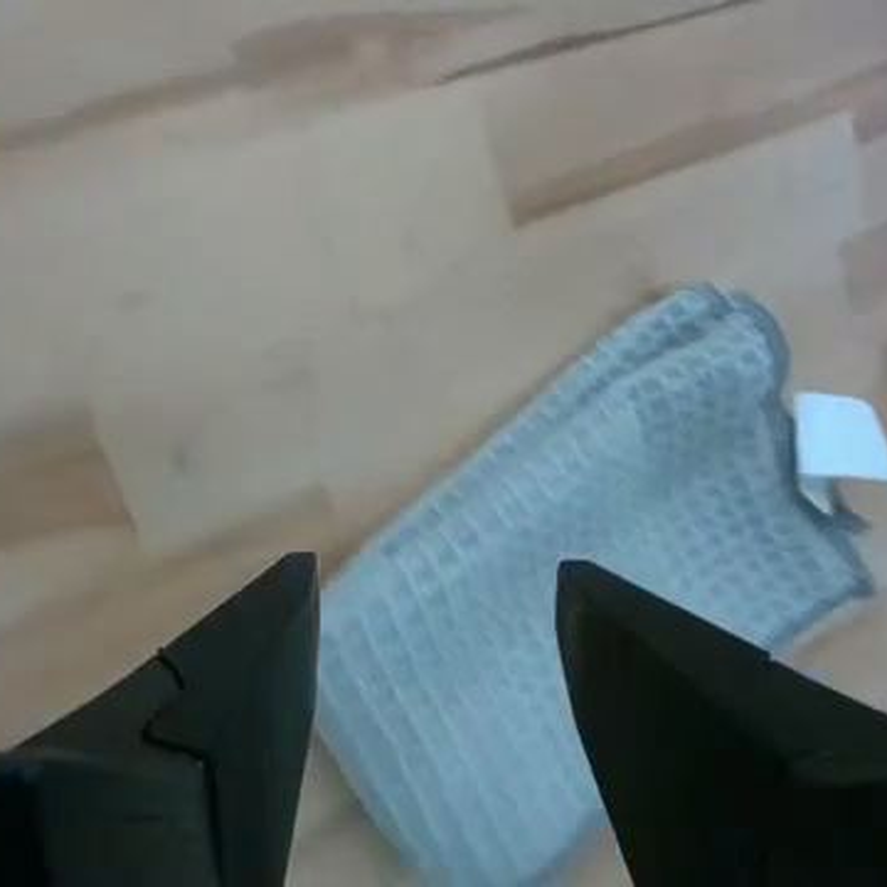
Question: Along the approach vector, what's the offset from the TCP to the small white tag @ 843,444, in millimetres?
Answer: 138

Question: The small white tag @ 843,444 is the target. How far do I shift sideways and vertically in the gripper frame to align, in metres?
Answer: right: 0.14 / down: 0.03

